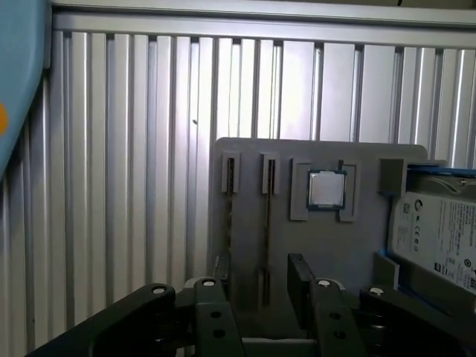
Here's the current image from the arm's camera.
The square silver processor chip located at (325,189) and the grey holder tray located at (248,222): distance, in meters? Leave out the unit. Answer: 0.079
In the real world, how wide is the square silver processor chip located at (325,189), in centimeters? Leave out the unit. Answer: 3.3
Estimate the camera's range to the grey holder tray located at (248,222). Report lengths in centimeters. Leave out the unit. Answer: 28.2
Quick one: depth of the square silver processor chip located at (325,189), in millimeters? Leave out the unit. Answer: 271
